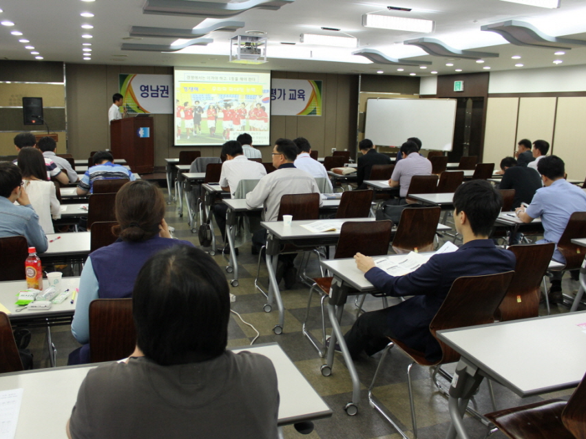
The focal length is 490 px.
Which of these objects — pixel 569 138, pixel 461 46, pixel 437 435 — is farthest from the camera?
pixel 569 138

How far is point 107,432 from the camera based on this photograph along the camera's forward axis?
100cm

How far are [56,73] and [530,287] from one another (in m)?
12.0

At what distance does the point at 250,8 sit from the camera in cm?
584

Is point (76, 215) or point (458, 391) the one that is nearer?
point (458, 391)

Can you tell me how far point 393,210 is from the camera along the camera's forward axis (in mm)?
5656

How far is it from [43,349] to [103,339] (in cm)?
195

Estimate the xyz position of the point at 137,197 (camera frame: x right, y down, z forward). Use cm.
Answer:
(-66, -9, 204)

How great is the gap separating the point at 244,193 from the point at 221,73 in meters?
8.35

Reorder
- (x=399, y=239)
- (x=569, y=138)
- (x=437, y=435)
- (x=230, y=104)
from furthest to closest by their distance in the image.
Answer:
(x=230, y=104)
(x=569, y=138)
(x=399, y=239)
(x=437, y=435)

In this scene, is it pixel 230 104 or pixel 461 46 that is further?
pixel 230 104

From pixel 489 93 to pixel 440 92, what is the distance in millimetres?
1611

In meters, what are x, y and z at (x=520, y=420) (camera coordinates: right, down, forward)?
(0.89, 0.79, 1.94)

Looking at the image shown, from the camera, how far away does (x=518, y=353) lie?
201cm

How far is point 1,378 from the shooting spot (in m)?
1.65

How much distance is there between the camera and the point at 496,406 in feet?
9.56

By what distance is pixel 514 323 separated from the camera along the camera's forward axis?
2303 mm

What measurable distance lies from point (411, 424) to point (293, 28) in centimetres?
670

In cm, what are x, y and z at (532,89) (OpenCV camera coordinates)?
(562, -307, 1160)

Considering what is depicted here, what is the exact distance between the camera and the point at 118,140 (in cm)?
1065

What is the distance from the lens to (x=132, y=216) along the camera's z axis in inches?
79.4

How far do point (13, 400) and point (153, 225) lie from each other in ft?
2.66

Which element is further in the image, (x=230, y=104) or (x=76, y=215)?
(x=230, y=104)
